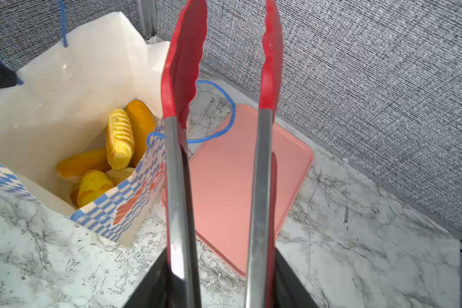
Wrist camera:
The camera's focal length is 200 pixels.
(1) How far in front of the end effector tip, along its axis, is the bag at (37, 122)?
Solution: Around 21.1cm to go.
(2) In this wrist-cam shot, is the bag at (37, 122) on the left or the right side of the fingers?
Solution: Left.
